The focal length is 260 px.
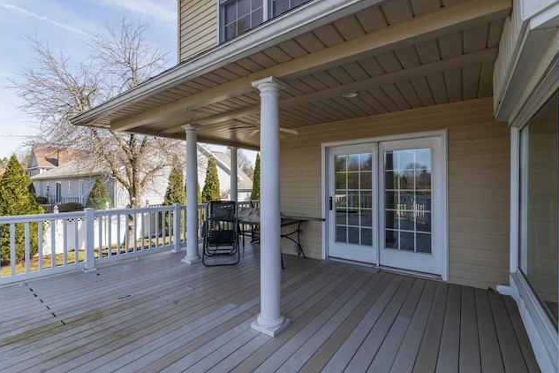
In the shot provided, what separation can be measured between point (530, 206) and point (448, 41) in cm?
174

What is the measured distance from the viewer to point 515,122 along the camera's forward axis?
265 cm

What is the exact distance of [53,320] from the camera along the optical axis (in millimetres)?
2445

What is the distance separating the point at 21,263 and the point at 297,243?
7.63m

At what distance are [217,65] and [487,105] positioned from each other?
10.5 feet

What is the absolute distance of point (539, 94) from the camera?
177cm

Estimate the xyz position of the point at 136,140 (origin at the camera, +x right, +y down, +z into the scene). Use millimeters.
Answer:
(-4902, -1555, 8950)

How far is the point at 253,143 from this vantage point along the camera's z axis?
6281 millimetres

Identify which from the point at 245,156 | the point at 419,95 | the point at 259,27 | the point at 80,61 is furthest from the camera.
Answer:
the point at 245,156

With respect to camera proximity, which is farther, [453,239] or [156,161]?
[156,161]

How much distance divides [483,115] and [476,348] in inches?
104

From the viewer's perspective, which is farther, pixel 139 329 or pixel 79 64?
pixel 79 64

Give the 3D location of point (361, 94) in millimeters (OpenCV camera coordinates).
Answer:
(980, -1099, 3110)

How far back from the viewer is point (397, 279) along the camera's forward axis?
11.5 feet

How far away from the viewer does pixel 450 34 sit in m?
1.78

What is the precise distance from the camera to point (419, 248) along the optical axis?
3682mm

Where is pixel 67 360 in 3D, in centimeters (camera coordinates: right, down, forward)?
(-154, 126, 189)

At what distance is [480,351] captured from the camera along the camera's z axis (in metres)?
1.99

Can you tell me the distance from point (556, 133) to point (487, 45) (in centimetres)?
80

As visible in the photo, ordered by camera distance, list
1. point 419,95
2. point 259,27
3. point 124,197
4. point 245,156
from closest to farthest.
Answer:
point 259,27, point 419,95, point 124,197, point 245,156

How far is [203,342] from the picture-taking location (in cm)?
211

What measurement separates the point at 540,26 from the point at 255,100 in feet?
8.44

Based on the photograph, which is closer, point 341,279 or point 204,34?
point 341,279
